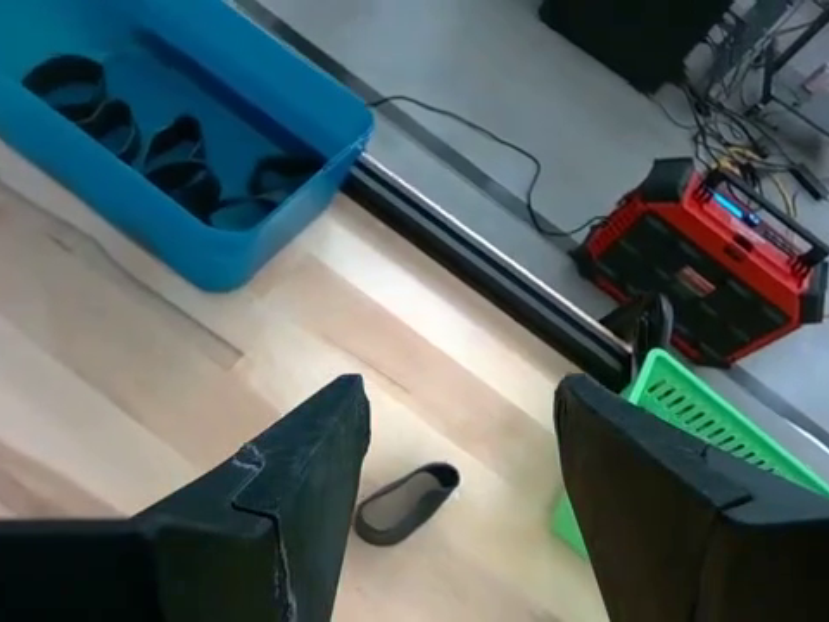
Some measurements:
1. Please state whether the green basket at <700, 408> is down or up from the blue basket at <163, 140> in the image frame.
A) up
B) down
B
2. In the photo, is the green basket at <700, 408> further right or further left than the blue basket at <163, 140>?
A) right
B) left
A
